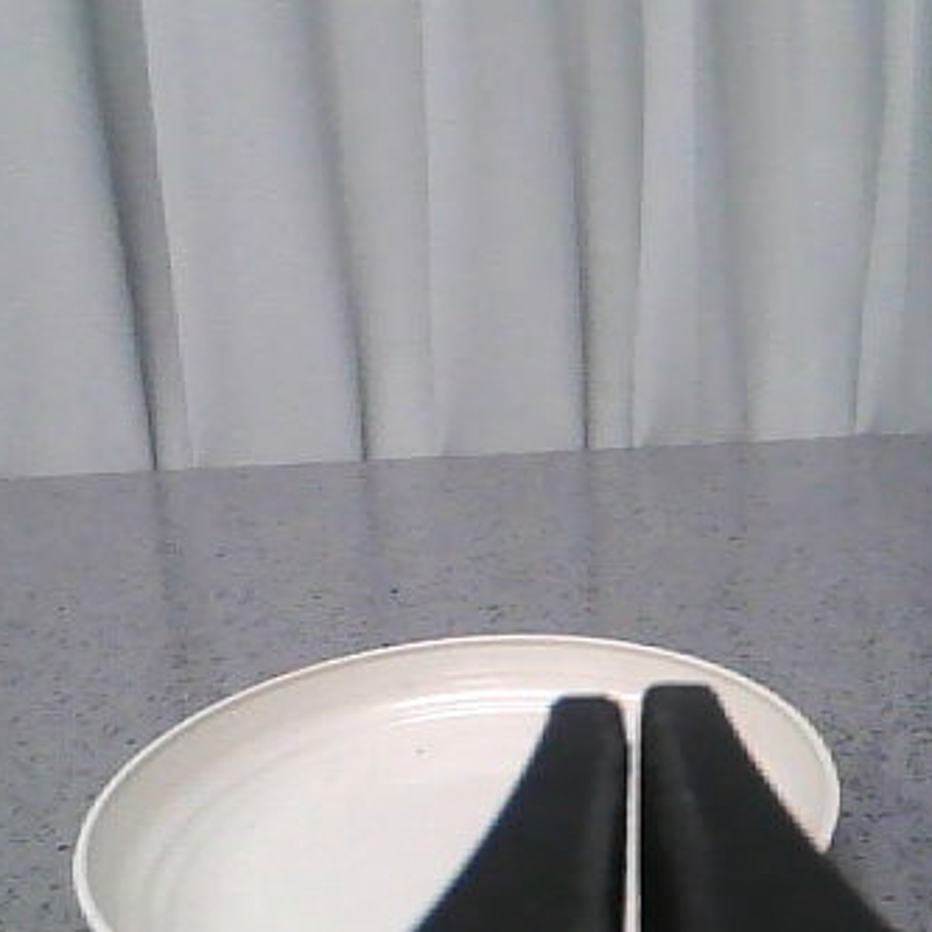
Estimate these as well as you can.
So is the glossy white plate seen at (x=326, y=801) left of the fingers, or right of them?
left

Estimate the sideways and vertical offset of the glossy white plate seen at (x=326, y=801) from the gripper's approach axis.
8.3 centimetres left / 17.2 centimetres down

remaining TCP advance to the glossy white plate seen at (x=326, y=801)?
23.4 centimetres

